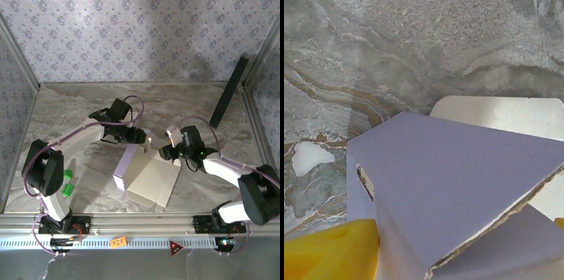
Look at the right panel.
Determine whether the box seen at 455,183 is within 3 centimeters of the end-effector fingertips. yes
